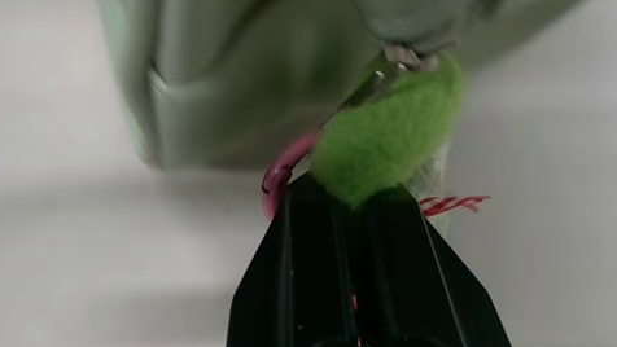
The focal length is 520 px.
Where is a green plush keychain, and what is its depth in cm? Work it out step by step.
Pixel: (388, 134)
Edges: (317, 181), (462, 90)
Size in pixels = sqrt((462 - 317)^2 + (181 - 90)^2) = 171 px
Real size ≈ 2.5 cm
Distance from the camera = focal length * real size / size in pixels = 520 * 2.5 / 171 = 7.6 cm
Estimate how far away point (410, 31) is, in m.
0.07
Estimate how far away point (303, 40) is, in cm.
8.5
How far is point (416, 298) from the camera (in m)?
0.06
